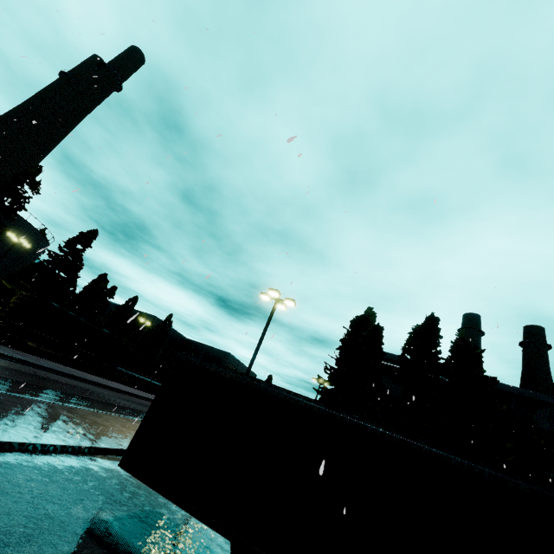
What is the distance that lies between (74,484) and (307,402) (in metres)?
6.34

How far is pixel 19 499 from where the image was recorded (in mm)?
5402

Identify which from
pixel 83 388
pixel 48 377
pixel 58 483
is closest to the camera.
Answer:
pixel 58 483

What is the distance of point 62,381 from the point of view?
70.3ft

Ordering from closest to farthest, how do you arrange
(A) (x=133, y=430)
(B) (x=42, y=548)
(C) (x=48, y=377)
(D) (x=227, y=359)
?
1. (B) (x=42, y=548)
2. (A) (x=133, y=430)
3. (C) (x=48, y=377)
4. (D) (x=227, y=359)

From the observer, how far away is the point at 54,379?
2072 centimetres

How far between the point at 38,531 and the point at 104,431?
7.94m

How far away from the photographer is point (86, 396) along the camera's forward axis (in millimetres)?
19406

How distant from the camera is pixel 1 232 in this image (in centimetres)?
3341

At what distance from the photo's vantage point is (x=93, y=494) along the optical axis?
22.2ft

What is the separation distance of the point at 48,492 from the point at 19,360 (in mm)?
21101

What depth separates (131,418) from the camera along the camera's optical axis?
16.9 metres

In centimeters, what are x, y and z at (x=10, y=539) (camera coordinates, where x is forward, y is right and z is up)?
(438, -420, -415)

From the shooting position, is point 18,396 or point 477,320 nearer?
point 18,396

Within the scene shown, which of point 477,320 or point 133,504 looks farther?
point 477,320

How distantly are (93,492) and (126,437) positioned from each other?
6151 millimetres

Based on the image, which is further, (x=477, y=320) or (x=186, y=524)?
(x=477, y=320)

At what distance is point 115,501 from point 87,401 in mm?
14163

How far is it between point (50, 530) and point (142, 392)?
124 ft

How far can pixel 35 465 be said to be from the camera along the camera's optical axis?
22.8 feet

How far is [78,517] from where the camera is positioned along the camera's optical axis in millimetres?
5652

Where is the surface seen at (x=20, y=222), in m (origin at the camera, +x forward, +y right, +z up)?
(37.00, -34.28, 7.23)

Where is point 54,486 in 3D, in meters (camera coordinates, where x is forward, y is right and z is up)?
(6.39, -5.15, -4.83)
